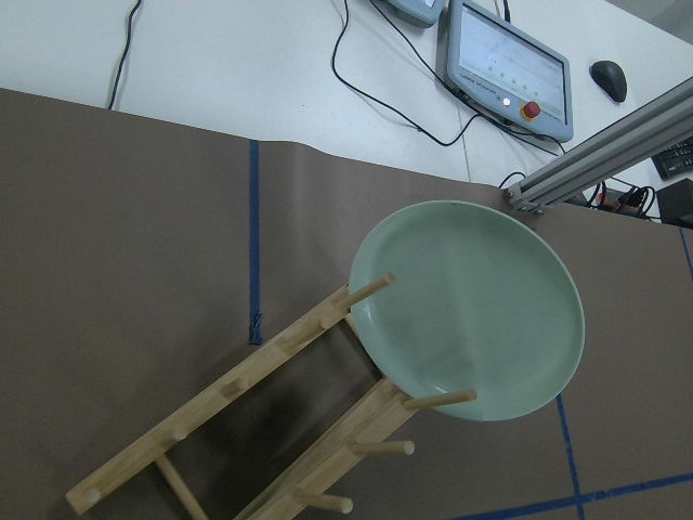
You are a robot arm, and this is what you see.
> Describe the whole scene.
A pale green round plate rests in a wooden rack with pegs, above a brown surface marked with blue tape. Behind it is a white tabletop with cables, a computer mouse and a control panel that has a screen and a red button. A metal post reaches in from the right.
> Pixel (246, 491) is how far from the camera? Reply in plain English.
Its depth is about 43.2 centimetres.
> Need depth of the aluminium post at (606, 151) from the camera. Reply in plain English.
57.5 centimetres, roughly.
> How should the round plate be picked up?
Grip it gently by the rim.
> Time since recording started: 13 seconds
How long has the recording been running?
The recording has been running for 13 seconds.
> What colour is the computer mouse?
Black.
